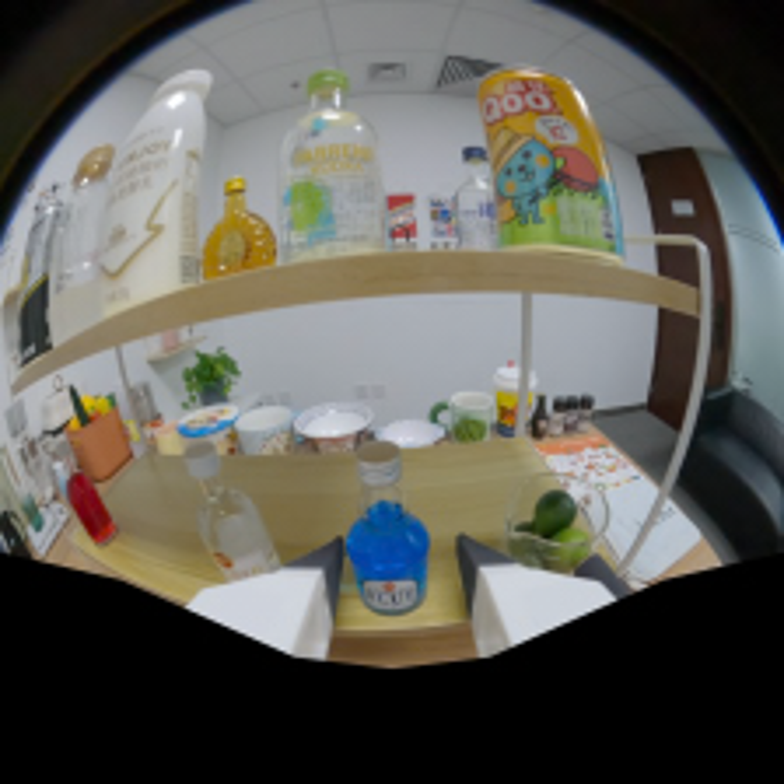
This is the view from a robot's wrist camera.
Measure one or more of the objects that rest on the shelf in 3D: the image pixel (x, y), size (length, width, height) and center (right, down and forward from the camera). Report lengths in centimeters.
1. blue liquid bottle: [386, 547], [3.5, 2.7, 9.8], [-0.1, 7.4, 12.7] cm

